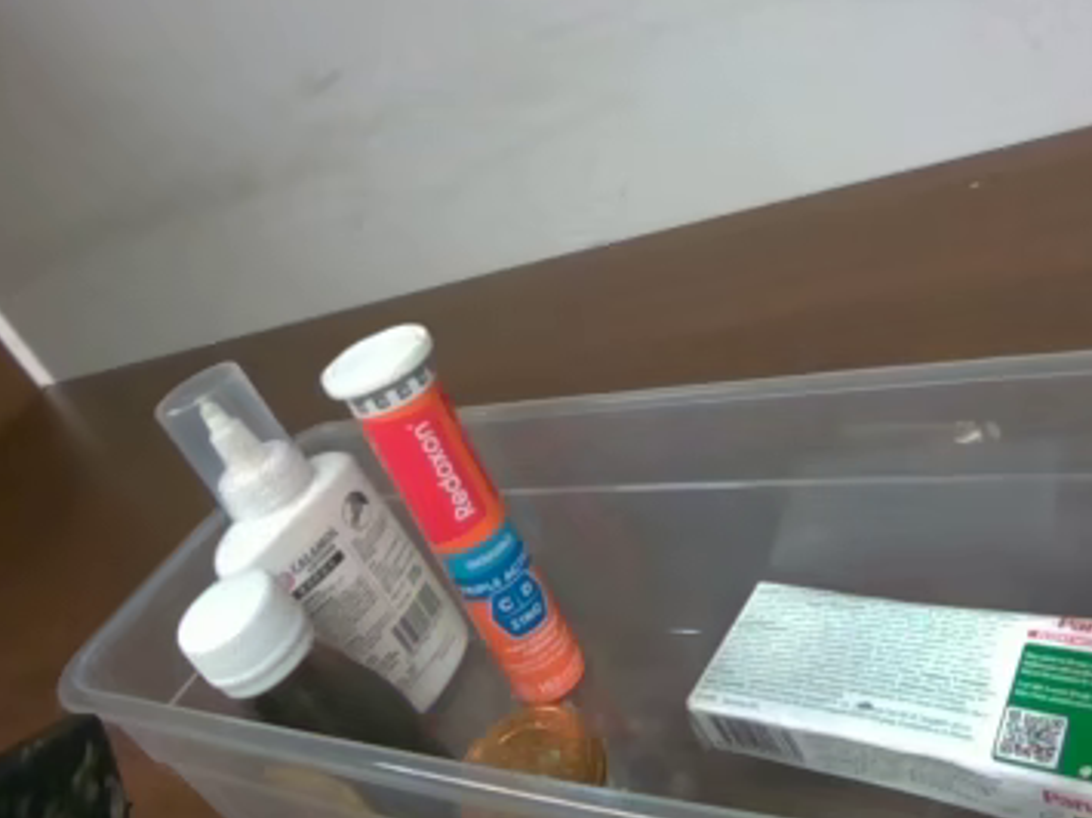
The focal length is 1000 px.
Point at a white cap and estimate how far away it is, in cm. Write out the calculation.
Position in the image: (244, 625)
Endpoints: (203, 676), (285, 593)
Size in the image = √((285 - 203)² + (676 - 593)²) = 117 px
Physical size ≈ 2.9 cm
Depth = focal length × physical size / size in the image = 1000 × 2.9 / 117 = 24.8 cm
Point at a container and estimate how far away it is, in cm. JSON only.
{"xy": [1084, 484], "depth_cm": 24.7}
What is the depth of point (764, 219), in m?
0.63
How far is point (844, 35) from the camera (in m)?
0.57
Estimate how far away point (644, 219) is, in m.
0.69
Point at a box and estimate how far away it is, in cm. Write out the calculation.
Position in the image: (988, 711)
Endpoints: (924, 795), (970, 610)
Size in the image = √((970 - 924)² + (795 - 610)²) = 191 px
Physical size ≈ 4.9 cm
Depth = focal length × physical size / size in the image = 1000 × 4.9 / 191 = 25.7 cm
